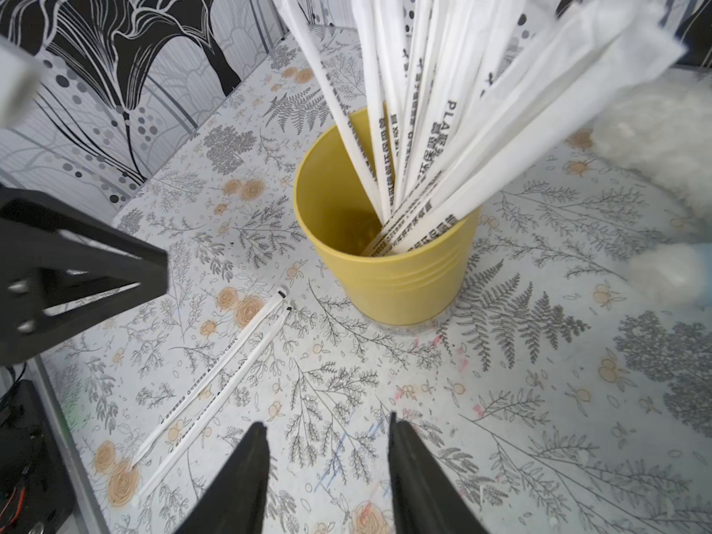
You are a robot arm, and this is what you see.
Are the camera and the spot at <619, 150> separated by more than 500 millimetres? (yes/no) no
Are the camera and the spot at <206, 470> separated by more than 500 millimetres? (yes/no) no
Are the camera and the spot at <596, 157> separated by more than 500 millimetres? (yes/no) no
